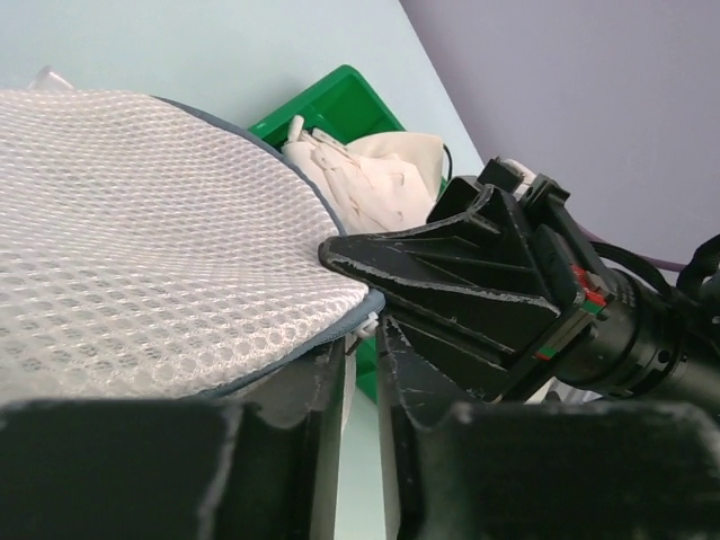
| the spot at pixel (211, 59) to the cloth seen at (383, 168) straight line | 7.1 in |
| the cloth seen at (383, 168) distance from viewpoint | 16.1 in |
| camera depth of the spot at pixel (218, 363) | 4.0 in |
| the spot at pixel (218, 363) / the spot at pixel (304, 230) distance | 2.5 in |
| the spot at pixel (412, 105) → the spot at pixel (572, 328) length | 21.8 in |
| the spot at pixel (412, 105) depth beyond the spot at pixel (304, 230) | 19.1 in |
